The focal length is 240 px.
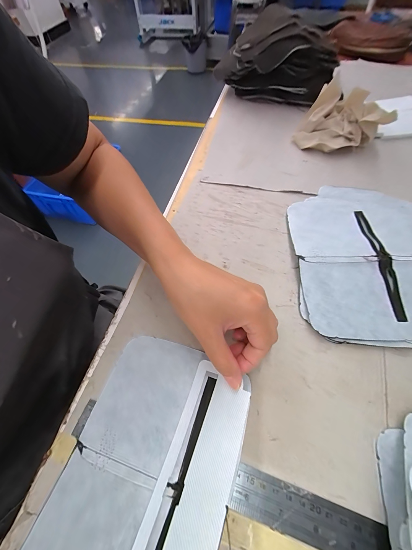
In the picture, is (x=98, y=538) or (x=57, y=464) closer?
(x=98, y=538)

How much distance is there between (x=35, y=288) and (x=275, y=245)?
26.3 cm

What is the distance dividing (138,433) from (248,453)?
95mm

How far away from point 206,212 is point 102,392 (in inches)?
10.01

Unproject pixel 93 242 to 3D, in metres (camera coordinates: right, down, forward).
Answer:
(-0.221, -0.064, 0.463)

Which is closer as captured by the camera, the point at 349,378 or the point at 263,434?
the point at 263,434

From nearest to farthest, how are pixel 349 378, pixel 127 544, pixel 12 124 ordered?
pixel 127 544 → pixel 12 124 → pixel 349 378

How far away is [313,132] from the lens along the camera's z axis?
40.7 centimetres

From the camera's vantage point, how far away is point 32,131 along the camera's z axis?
0.20m

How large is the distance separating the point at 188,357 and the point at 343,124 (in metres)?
0.44

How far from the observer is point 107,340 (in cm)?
24.8

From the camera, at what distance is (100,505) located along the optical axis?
0.18 meters

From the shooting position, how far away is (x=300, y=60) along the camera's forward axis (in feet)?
1.41

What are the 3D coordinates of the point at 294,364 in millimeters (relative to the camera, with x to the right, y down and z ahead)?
(87, 88, 233)

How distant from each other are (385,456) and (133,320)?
0.25m

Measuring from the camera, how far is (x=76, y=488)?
184 mm

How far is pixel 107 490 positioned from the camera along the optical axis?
18.3cm

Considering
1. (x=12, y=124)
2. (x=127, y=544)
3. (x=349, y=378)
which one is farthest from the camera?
(x=349, y=378)

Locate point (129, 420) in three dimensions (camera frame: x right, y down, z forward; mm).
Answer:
(-67, 129, 208)

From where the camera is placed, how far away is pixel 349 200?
0.33 metres

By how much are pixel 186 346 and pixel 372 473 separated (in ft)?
0.60

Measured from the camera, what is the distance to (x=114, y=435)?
201 mm
